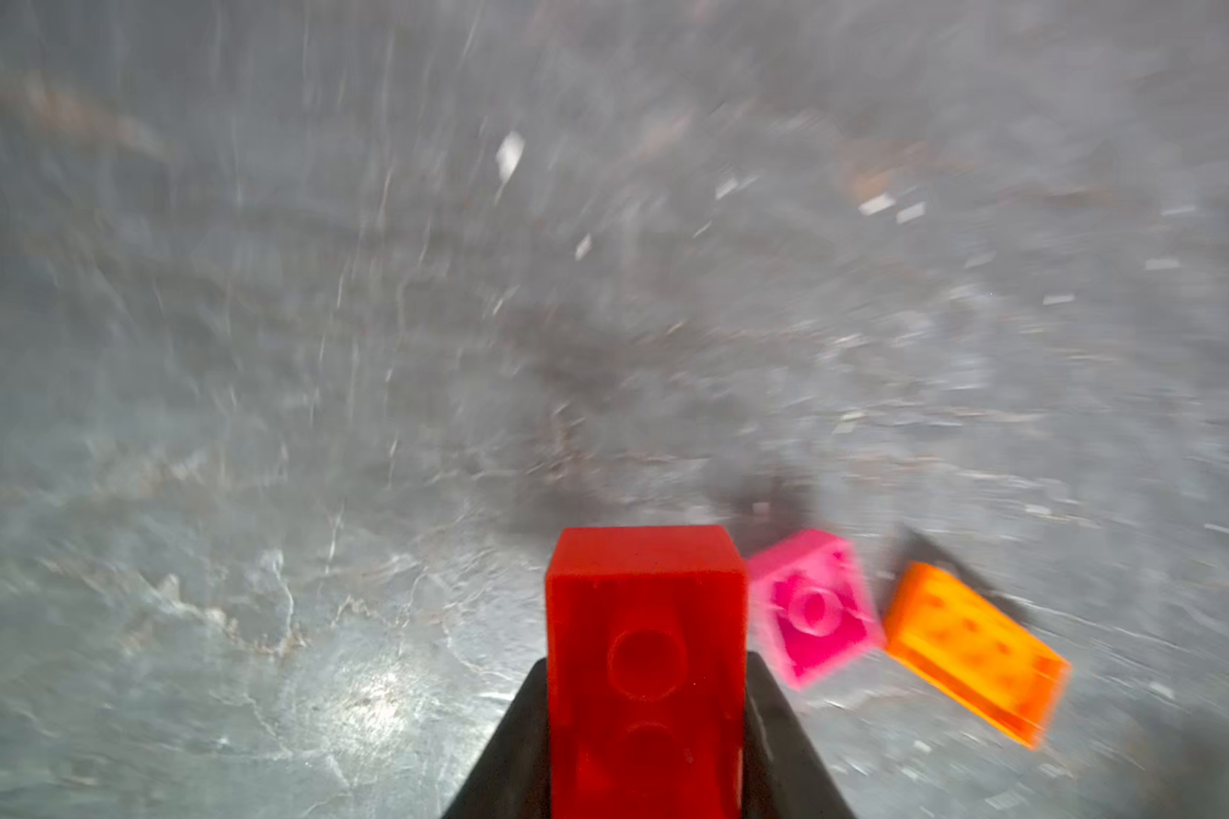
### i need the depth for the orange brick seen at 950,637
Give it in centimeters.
roughly 16.3 centimeters

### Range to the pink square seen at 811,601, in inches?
roughly 5.8 inches

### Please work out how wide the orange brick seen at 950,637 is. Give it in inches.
roughly 1.2 inches

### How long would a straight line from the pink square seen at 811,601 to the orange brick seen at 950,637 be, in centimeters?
roughly 5.7 centimeters

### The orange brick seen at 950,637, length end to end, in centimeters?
roughly 6.6 centimeters

